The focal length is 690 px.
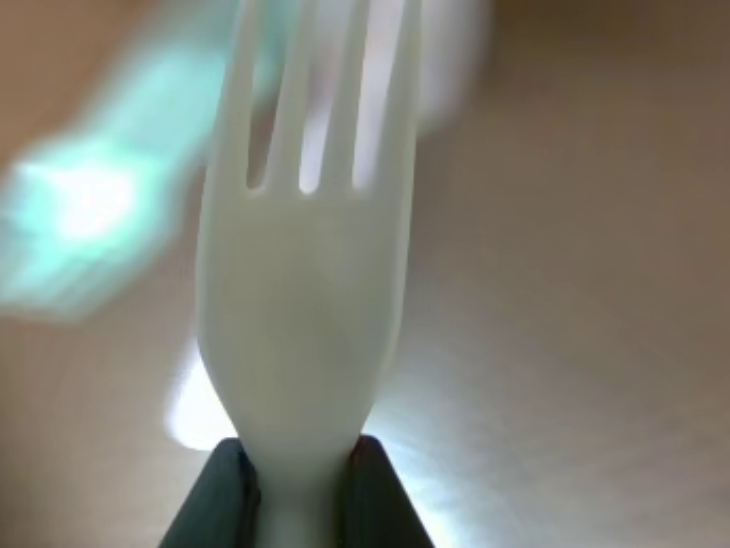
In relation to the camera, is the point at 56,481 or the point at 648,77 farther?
the point at 56,481

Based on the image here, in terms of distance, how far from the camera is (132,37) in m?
0.177

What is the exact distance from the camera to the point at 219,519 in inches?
2.87

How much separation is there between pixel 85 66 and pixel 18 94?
2.2 centimetres

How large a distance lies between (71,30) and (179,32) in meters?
0.030

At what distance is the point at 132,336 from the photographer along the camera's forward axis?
0.648ft

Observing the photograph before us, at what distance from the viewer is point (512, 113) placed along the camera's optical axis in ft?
0.594

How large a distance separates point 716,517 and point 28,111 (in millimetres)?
224

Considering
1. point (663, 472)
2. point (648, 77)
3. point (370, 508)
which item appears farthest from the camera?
point (663, 472)

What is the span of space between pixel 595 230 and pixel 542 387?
46 mm

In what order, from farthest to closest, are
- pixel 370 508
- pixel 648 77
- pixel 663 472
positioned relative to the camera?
1. pixel 663 472
2. pixel 648 77
3. pixel 370 508

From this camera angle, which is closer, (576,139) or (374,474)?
(374,474)

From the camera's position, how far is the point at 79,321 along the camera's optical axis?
0.197m

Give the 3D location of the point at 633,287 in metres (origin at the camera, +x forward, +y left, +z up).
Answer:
(0.192, -0.071, -0.003)

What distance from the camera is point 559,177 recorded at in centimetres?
18.5

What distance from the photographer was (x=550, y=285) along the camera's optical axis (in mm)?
192

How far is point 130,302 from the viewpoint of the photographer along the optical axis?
19.5cm

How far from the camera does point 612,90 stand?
0.589 feet

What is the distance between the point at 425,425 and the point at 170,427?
2.96 inches

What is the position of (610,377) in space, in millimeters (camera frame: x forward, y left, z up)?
(198, -66, -28)

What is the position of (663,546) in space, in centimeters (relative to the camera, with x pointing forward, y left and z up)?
(21.0, -8.4, -7.8)

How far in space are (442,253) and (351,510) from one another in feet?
0.395

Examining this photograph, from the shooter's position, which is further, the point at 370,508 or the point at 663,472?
the point at 663,472
